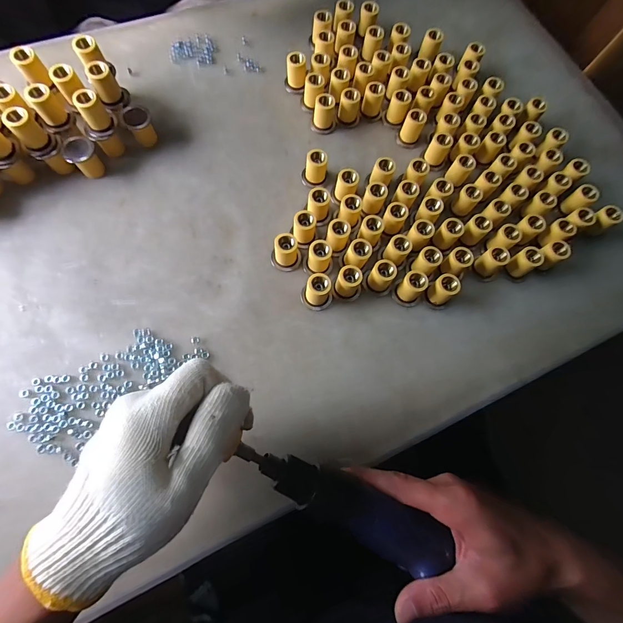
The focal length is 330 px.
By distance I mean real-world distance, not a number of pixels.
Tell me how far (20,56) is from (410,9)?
471 millimetres

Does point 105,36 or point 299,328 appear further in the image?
point 105,36

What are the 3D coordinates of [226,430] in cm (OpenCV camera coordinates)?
(-4.9, 6.9, 19.2)

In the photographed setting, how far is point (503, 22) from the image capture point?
445 millimetres

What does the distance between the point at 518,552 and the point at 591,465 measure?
1.312 meters

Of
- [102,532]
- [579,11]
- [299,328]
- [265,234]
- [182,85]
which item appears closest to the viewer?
[102,532]

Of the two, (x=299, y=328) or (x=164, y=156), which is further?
(x=164, y=156)

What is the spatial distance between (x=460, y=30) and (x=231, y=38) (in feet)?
1.013

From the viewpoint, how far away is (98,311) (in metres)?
0.315

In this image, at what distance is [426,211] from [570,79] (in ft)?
1.021

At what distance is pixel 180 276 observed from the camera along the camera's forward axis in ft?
1.089

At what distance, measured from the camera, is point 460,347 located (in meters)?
0.331

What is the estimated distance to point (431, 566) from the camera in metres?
0.231

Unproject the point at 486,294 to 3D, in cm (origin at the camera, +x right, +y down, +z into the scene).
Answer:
(18.4, -1.8, 35.0)

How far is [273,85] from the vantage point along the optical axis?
404mm

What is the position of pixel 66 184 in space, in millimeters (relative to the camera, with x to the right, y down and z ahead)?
(-261, -136, 354)

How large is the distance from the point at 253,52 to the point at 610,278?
495 millimetres

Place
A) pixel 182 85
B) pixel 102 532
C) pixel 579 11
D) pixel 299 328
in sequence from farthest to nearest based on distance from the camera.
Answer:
pixel 579 11
pixel 182 85
pixel 299 328
pixel 102 532

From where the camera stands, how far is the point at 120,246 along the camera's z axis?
335 millimetres

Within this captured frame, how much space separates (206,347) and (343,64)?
36.5cm

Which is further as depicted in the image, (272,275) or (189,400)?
(272,275)

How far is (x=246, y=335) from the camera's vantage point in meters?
0.314

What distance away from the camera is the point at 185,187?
0.363m
